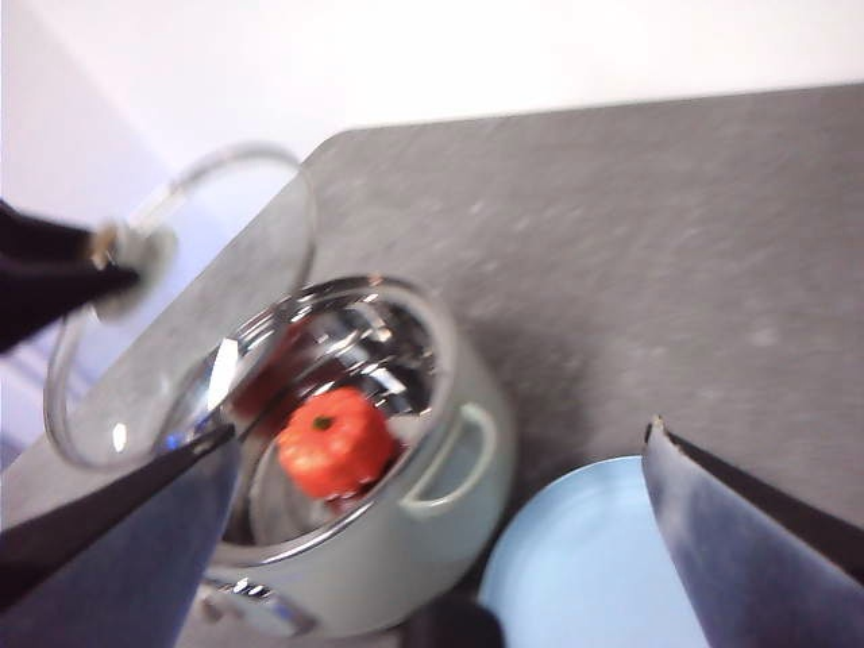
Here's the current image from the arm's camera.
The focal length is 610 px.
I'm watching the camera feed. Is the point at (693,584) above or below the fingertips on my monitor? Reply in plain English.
The point at (693,584) appears below the fingertips in the photo.
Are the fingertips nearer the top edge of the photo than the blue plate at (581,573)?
Yes.
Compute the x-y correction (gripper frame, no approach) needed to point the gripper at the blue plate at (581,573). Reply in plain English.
You'd move 9.0 centimeters to the right and 22.2 centimeters down.
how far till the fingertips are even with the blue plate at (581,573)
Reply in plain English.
19.5 centimeters more.
